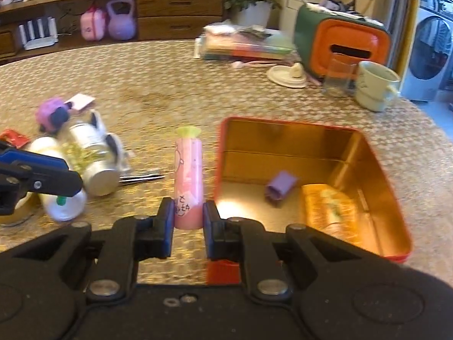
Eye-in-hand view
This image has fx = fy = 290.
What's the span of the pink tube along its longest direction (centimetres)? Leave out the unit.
5.5

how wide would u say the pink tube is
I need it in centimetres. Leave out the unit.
1.4

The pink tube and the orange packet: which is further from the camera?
orange packet

